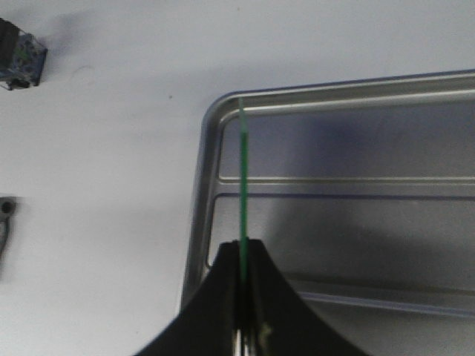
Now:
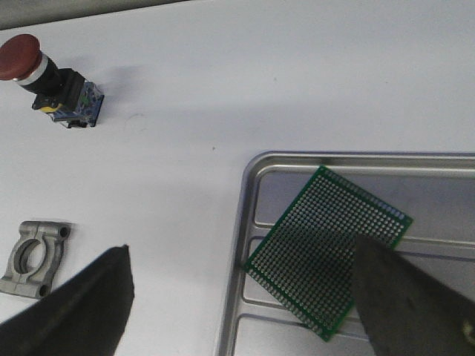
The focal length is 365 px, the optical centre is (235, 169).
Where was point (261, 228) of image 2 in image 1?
[226, 184]
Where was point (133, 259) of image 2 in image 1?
[85, 231]
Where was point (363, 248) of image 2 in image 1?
on the gripper
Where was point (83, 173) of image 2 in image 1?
[28, 139]
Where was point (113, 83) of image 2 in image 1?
[56, 34]
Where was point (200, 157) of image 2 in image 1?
[155, 109]
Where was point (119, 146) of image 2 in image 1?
[65, 105]
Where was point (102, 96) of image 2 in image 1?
[44, 50]
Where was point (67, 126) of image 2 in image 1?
[9, 88]
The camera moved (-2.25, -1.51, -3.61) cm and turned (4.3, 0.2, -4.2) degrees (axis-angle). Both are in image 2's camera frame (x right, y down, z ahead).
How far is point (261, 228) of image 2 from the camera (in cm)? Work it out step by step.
In image 1: (226, 184)
Lens distortion: small
With the camera's turn undone = (226, 184) rotated by (-4.3, -0.2, 4.2) degrees = (223, 211)
Shift in x = 223 - 261 = -38 px
Pixels from centre = 223 - 235 = -12 px
Depth = (focal length · move right - pixels from centre · move ahead) / shift = (365 · (-2.25) - (-12) · (-3.61)) / (-38) = (-821.25 - 43.32) / (-38) = -864.57 / (-38) = 22.8 cm
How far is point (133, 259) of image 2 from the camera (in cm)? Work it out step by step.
In image 1: (85, 231)
Lens distortion: small
With the camera's turn undone = (85, 231) rotated by (-4.3, -0.2, 4.2) degrees = (76, 248)
Shift in x = 76 - 133 = -57 px
Pixels from centre = 76 - 235 = -159 px
Depth = (focal length · move right - pixels from centre · move ahead) / shift = (365 · (-2.25) - (-159) · (-3.61)) / (-57) = (-821.25 - 573.99) / (-57) = -1395.24 / (-57) = 24.5 cm
